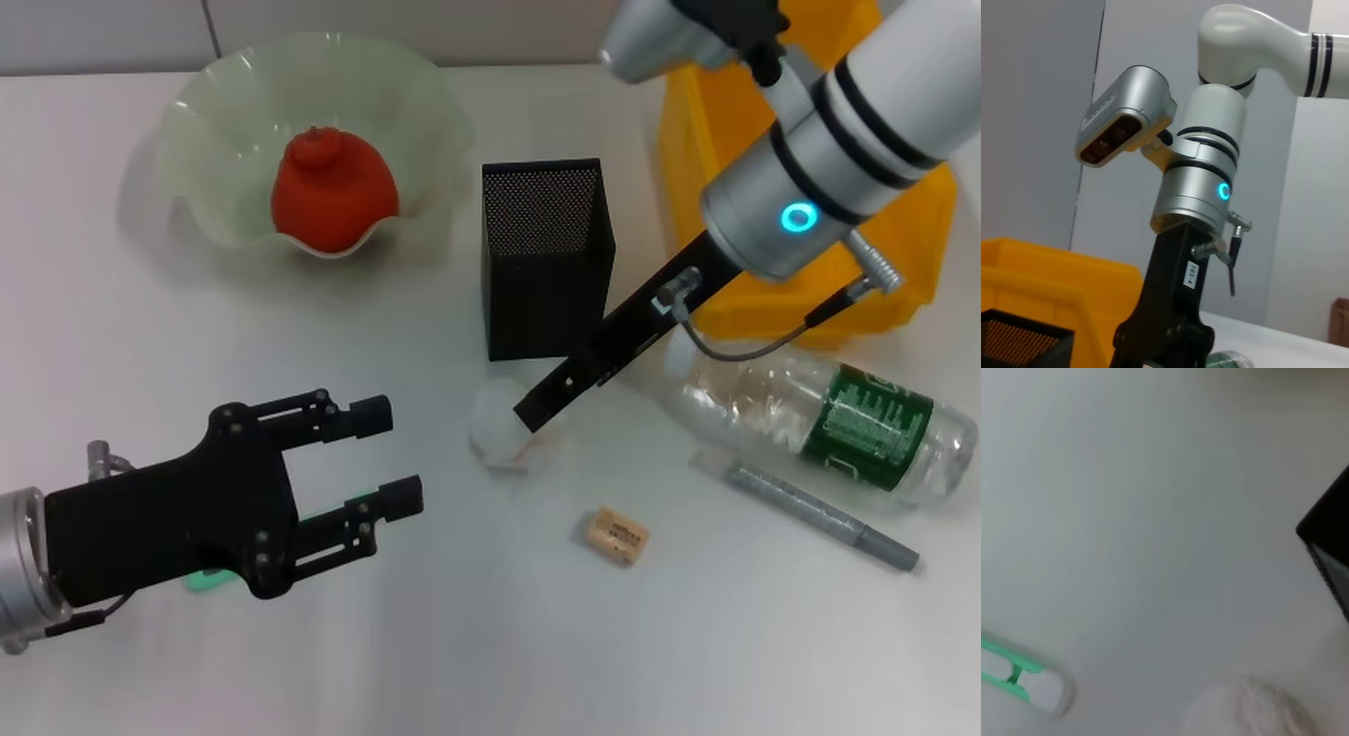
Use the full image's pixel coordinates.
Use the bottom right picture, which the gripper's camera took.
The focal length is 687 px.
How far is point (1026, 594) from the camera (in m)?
0.310
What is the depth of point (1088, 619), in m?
0.293
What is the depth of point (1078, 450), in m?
0.327
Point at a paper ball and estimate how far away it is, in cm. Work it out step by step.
Location: (1250, 726)
Opposite edges: (1180, 726), (1311, 726)
Apparent size = 1311 - 1180 = 131 px
Physical size ≈ 4.7 cm
Distance = focal length * physical size / apparent size = 687 * 4.7 / 131 = 24.6 cm
